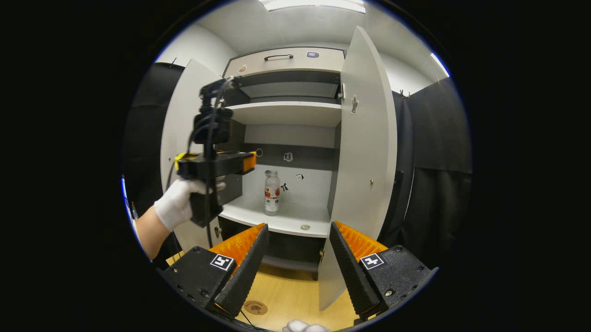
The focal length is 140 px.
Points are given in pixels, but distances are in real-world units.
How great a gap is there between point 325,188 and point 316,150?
222 mm

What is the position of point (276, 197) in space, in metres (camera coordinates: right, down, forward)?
(-0.079, 0.094, 0.570)

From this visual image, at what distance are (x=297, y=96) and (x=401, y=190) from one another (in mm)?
1083

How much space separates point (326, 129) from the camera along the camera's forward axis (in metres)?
0.637

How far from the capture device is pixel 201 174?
0.501ft

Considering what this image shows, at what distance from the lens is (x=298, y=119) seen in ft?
1.819

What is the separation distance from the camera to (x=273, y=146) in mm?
694

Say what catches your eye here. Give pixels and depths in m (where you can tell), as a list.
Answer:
- bottle (272, 192): 0.559 m
- round brown coaster (255, 307)
- small round disc (305, 227)

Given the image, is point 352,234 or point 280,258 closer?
point 352,234

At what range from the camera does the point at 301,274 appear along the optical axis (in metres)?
0.500

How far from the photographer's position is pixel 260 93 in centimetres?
59.1

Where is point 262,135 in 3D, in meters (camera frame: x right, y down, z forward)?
(-0.178, -0.246, 0.691)

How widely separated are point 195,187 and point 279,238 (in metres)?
0.615

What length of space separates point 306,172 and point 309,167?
0.100 ft

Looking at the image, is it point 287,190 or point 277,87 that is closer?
point 277,87

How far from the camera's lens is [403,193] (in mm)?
870

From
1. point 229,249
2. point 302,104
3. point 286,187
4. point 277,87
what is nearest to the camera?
point 229,249

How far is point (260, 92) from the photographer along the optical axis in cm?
58.5
